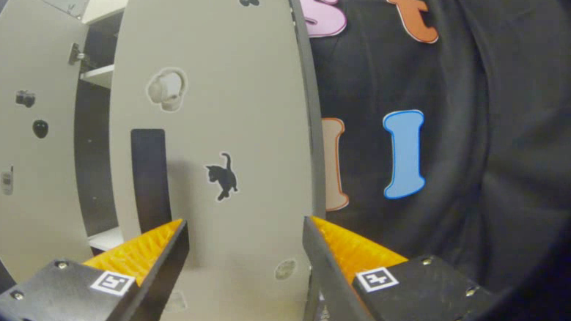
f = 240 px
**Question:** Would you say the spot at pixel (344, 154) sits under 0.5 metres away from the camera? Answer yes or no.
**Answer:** no

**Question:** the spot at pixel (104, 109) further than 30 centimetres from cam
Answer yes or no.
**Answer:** yes

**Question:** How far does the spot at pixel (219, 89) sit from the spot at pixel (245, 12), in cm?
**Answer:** 14.7 centimetres

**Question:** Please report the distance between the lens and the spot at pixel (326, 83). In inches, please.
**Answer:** 26.9 inches

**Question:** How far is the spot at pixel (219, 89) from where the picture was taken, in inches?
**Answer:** 10.2 inches

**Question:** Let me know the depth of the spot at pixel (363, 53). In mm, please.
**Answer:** 666 millimetres

